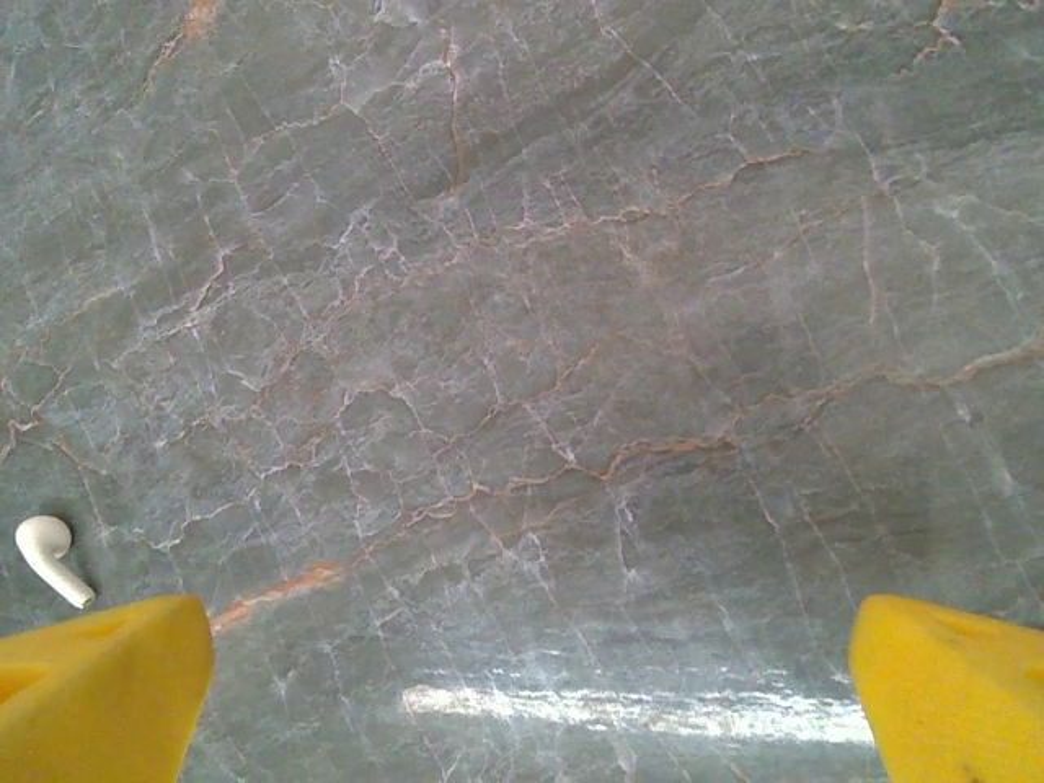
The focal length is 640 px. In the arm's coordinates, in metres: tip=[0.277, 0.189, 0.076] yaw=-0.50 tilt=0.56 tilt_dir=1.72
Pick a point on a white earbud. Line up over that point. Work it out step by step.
White earbud: at (41, 537)
Spot straight below the gripper: (622, 531)
Offset right in the picture ~ -0.185 m
Offset up in the picture ~ -0.016 m
Picture right, in the arm's axes = (cos(yaw), sin(yaw)) = (cos(-0.50), sin(-0.50)) = (0.878, -0.479)
Picture up, in the arm's axes = (-sin(yaw), cos(yaw)) = (0.479, 0.878)
Move = offset right * picture right + offset up * picture up = -0.185 * (0.878, -0.479) + (-0.016) * (0.479, 0.878) = (-0.170, 0.075) m
New position = tip + move = (0.277, 0.189) + (-0.170, 0.075) = (0.107, 0.264) m
Length of the move = sqrt((-0.170)**2 + 0.075**2) = 0.186 m
Lined up to begin with (within 0.02 m)? 0.186 >= 0.02, so no
